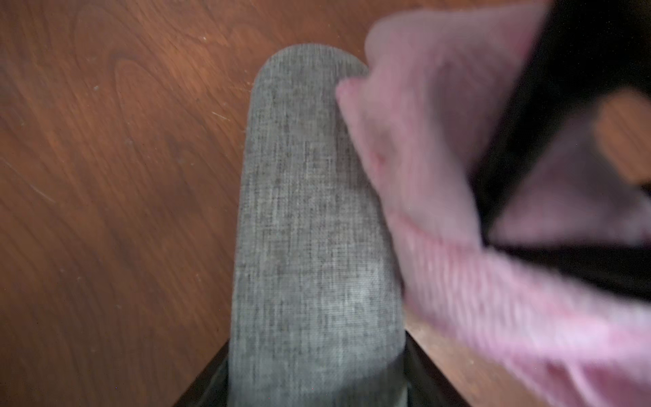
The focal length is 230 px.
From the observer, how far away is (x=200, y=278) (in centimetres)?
10.4

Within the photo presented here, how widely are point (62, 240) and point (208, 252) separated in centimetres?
6.5

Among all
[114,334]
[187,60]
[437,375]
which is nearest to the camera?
[437,375]

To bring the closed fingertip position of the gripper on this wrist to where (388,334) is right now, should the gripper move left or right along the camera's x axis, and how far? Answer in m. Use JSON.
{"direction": "right", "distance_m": 0.023}

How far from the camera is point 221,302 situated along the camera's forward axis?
10.2cm

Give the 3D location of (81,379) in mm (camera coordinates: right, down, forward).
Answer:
(-100, 67, 94)

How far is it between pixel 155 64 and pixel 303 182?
0.359 feet

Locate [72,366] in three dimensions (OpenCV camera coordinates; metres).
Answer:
(-0.105, 0.063, 0.095)

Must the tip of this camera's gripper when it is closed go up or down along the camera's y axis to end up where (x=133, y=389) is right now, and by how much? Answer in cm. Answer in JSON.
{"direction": "down", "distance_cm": 2.1}

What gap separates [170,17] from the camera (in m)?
0.12

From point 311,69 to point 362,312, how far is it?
0.288 feet

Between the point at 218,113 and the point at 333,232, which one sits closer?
the point at 333,232

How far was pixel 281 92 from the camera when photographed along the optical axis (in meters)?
0.09

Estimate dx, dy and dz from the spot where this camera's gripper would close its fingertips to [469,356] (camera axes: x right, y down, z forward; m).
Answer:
(0.069, 0.015, 0.011)

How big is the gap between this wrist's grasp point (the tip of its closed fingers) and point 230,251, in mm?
54

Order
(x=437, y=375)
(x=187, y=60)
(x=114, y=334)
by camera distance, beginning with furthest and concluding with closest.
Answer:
(x=187, y=60) → (x=114, y=334) → (x=437, y=375)

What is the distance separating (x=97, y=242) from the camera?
104 mm

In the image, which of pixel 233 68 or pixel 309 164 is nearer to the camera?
pixel 309 164

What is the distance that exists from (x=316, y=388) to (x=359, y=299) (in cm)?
3.0

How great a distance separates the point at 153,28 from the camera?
12.3 cm

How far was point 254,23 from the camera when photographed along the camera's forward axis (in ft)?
0.42

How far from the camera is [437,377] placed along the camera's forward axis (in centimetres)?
7.1

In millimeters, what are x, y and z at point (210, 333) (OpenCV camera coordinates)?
(-49, 52, 100)

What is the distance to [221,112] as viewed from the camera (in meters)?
0.12

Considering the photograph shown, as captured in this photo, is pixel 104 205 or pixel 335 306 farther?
pixel 104 205

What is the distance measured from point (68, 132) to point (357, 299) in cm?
15.4
